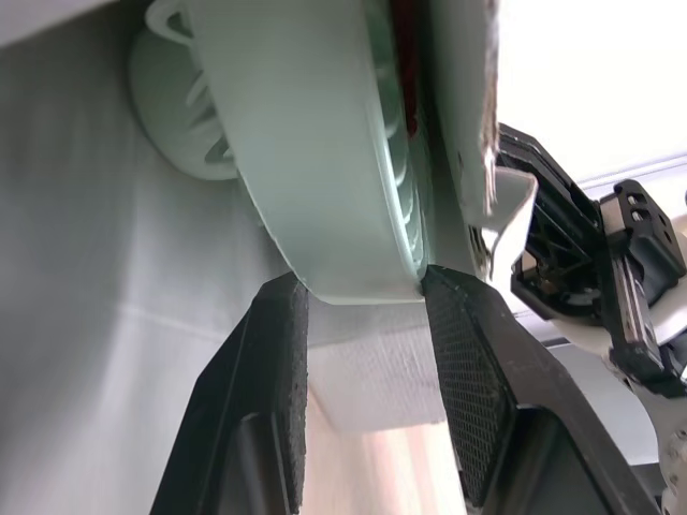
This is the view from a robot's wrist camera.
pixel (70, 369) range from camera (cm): 9.7
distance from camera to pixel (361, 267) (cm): 8.1
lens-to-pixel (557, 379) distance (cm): 6.1
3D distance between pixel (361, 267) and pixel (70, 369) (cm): 7.3
